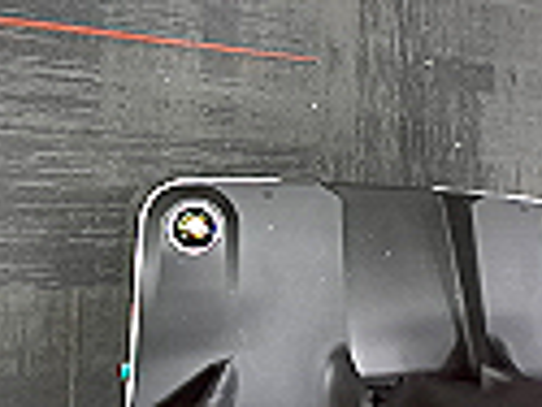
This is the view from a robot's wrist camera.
If you measured straight from the spot at (x=149, y=58) to the spot at (x=366, y=119) with a ruler, what would you get?
0.426m

If you measured straight from the spot at (x=240, y=378) to the spot at (x=383, y=110) with a ruler, what would you get?
0.617m

If you measured straight from the spot at (x=526, y=231) to the spot at (x=162, y=231) with a ruler, what would you get?
0.487m

Estimate how far from the lens the spot at (x=526, y=231) is.
0.529m

Need the farther of the spot at (x=383, y=110) and the spot at (x=240, y=378) from the camera.
The spot at (x=383, y=110)

Compared with the spot at (x=162, y=231), is the spot at (x=366, y=119) closer to the camera? Answer yes or no.
No

I want the one farther from the camera, the spot at (x=370, y=378) or the spot at (x=149, y=58).
The spot at (x=149, y=58)

